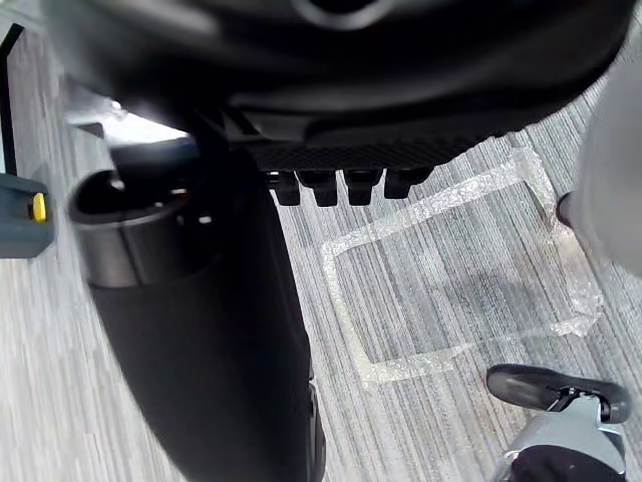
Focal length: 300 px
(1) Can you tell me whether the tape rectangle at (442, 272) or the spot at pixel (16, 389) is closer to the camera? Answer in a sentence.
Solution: The tape rectangle at (442, 272) and the spot at pixel (16, 389) differ in depth, and the closer of them is the tape rectangle at (442, 272).
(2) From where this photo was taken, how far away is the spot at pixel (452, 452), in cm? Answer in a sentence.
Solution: In this image, the depth of the spot at pixel (452, 452) is roughly 57.5 centimetres.
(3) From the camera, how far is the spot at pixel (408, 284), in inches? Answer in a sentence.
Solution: The spot at pixel (408, 284) appears at a camera distance of 24.2 inches.
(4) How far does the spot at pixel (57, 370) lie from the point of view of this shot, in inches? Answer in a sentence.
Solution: The spot at pixel (57, 370) has a depth from the camera of 45.9 inches.
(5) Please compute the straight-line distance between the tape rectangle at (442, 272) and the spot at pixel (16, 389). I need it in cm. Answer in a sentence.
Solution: The tape rectangle at (442, 272) and the spot at pixel (16, 389) sit about 192.5 centimetres from each other.
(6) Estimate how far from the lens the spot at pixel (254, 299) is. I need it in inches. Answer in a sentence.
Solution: In this image, the depth of the spot at pixel (254, 299) is roughly 2.2 inches.
